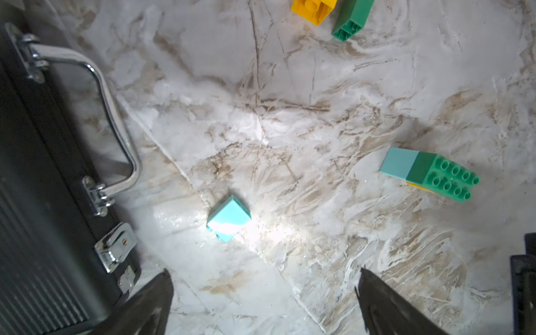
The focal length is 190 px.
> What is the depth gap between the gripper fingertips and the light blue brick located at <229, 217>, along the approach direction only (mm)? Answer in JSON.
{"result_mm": 100}
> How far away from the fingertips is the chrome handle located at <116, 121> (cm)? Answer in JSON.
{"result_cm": 18.8}
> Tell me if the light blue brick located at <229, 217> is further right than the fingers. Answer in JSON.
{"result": false}
